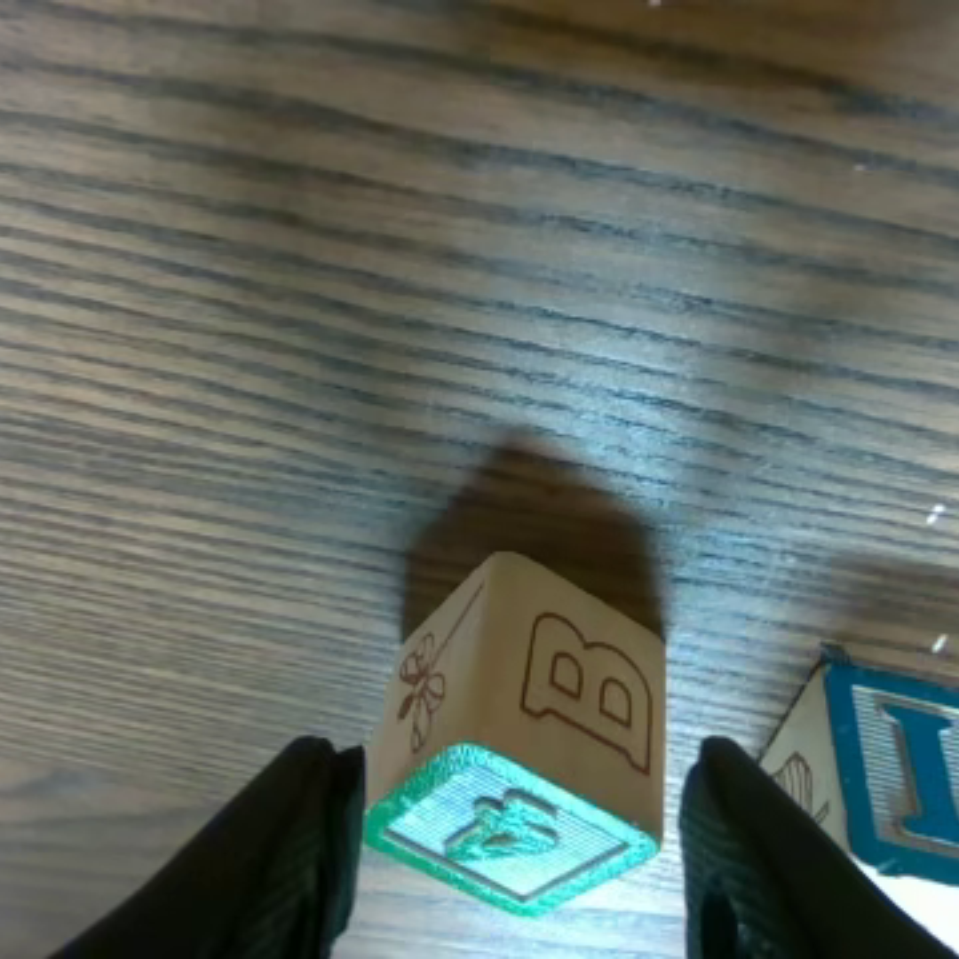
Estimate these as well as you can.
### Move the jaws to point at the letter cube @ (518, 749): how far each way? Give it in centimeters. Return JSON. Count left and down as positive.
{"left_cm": -0.4, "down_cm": -0.4}

